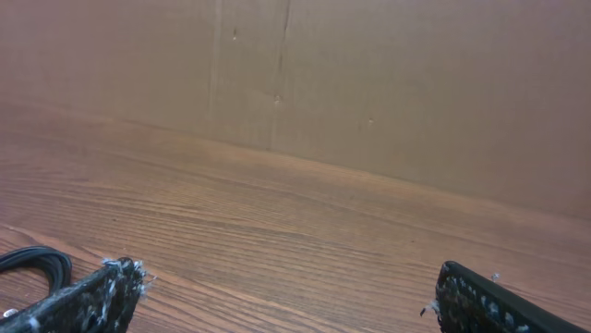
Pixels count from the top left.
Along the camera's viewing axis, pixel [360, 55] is 55 centimeters out.
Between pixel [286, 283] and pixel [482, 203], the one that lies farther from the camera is pixel [482, 203].
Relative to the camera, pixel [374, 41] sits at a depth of 53 centimeters.
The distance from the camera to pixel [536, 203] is 57 centimeters.
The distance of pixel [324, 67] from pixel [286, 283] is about 40 centimeters.
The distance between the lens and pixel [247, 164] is 58 centimeters.
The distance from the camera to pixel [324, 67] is 57 centimeters.
